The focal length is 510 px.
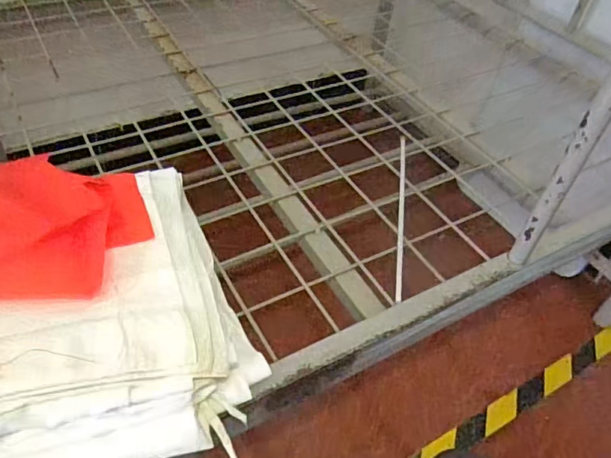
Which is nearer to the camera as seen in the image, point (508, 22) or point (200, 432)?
point (200, 432)

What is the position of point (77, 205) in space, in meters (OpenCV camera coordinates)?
(-0.202, -0.021, 0.451)

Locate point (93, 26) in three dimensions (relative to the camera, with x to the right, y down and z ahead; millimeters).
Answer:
(-367, -350, 879)

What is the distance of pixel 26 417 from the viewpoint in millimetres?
332

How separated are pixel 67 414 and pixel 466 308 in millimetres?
367

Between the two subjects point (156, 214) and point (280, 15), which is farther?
point (280, 15)

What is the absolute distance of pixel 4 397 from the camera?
1.082 feet

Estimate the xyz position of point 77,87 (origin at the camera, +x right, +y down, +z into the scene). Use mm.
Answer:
(-339, -210, 756)

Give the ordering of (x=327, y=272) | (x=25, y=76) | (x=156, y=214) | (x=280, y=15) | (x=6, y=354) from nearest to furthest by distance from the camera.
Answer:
(x=6, y=354)
(x=156, y=214)
(x=327, y=272)
(x=25, y=76)
(x=280, y=15)

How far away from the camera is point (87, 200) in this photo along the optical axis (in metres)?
0.457

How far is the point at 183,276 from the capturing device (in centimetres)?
43.5

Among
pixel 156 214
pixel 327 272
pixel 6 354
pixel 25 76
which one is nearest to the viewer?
pixel 6 354

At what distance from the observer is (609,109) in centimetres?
40.2

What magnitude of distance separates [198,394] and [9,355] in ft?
0.429

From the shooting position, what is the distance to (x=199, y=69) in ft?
2.628

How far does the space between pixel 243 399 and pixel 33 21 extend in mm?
804

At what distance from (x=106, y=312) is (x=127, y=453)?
0.338ft

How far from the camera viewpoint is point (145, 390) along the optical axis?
1.176ft

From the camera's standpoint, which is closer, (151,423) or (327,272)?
(151,423)

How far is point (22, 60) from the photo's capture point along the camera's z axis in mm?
787

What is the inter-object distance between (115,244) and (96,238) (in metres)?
0.019

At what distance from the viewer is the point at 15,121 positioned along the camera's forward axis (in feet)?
2.203

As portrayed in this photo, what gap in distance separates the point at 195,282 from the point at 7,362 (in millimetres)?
148
